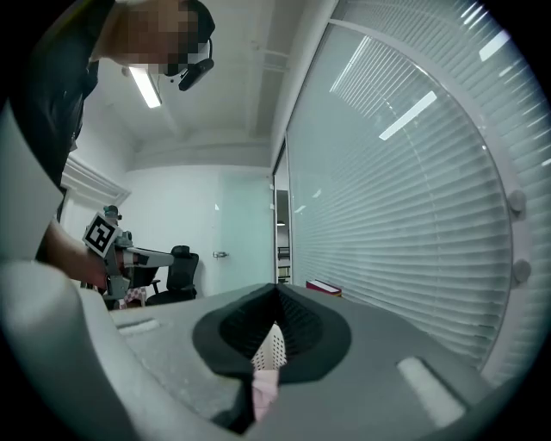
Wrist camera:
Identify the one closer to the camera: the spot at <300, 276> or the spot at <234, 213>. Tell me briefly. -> Closer: the spot at <300, 276>
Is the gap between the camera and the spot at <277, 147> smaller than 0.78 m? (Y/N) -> N
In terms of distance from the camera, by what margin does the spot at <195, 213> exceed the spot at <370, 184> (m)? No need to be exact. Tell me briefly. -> Something like 1.6 m.
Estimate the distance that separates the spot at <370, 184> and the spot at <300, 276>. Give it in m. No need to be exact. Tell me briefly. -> Best guess: 0.8 m.
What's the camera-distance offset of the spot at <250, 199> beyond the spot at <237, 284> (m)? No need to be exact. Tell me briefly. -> About 0.3 m.
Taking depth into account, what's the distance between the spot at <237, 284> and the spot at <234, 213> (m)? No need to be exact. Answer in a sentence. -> I'd say 1.1 m.
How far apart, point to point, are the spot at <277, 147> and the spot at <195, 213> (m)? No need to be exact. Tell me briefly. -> About 1.6 m apart.
